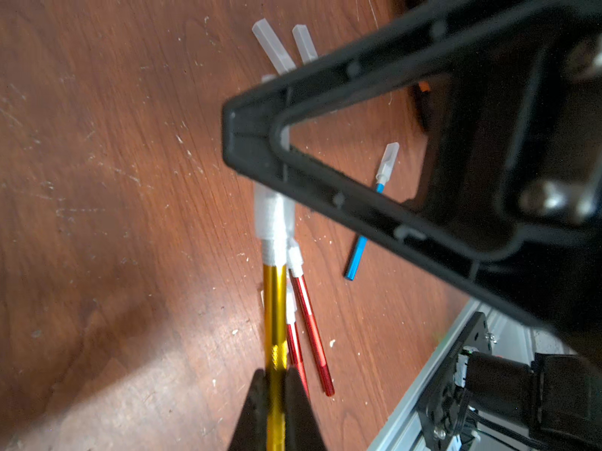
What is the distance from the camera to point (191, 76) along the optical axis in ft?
0.478

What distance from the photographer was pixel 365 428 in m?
0.228

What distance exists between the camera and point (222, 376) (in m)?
0.145

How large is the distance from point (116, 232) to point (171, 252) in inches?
1.07

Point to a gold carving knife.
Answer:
(274, 304)

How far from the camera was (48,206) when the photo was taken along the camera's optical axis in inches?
3.94

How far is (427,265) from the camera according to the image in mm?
61

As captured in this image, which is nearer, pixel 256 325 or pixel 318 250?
pixel 256 325

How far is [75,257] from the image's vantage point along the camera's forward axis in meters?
0.105

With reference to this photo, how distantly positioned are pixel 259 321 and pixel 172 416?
2.59 inches

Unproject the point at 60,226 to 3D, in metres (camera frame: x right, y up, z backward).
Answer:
(-0.106, 0.000, -0.102)

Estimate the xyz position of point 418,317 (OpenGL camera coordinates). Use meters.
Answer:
(0.133, -0.099, -0.301)

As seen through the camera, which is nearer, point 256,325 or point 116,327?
point 116,327

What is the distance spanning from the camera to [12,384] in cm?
8.9

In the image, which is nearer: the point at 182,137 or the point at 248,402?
the point at 248,402

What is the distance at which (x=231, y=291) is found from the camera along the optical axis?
0.153 meters

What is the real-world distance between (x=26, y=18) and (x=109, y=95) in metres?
0.038

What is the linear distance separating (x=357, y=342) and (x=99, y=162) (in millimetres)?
223
